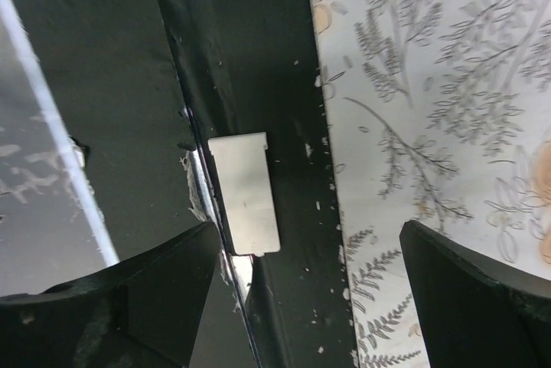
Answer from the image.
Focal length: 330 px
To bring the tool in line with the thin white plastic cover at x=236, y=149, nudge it left.
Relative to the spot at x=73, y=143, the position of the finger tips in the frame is lower.
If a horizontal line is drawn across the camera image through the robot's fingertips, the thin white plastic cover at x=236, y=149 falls above it.
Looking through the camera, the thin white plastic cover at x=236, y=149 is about 15 cm away.
